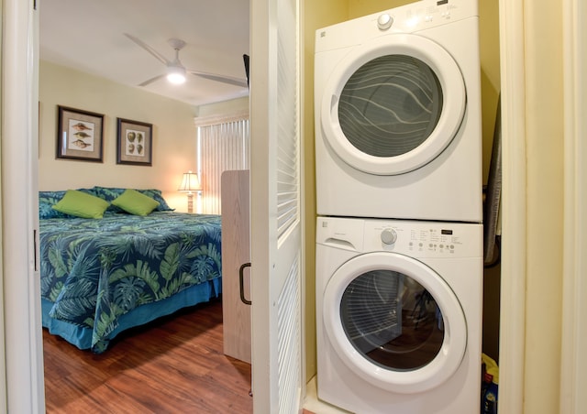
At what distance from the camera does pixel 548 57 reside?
0.79m

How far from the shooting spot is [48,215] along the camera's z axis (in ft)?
9.92

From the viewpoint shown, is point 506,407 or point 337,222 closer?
point 506,407

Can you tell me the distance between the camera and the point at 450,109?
104 centimetres

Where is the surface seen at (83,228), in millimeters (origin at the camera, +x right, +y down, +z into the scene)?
(-1674, 171, 2301)

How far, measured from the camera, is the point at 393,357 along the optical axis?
1.20 meters

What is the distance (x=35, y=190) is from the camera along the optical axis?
2.27 feet

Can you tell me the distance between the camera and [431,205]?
112 centimetres

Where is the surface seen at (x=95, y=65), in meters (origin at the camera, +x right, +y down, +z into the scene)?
(-2.28, -1.63, 3.33)

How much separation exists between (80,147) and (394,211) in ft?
12.7

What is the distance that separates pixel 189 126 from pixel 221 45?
2.17 meters

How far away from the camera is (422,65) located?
3.68ft

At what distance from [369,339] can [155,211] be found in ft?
11.4

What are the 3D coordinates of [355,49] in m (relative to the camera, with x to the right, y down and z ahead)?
(0.26, -0.66, 1.21)

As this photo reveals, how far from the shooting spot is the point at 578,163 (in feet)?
2.28

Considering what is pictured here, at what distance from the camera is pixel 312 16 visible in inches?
54.6

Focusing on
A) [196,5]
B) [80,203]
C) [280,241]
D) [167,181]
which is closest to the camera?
[280,241]

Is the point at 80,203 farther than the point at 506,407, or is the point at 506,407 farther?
the point at 80,203

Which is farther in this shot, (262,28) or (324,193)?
(324,193)

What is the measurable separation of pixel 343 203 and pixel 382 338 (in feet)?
1.96

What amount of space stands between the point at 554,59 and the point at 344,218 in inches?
32.6

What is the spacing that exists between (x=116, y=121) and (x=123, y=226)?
2098 mm

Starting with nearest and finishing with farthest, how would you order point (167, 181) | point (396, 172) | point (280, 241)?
point (280, 241)
point (396, 172)
point (167, 181)
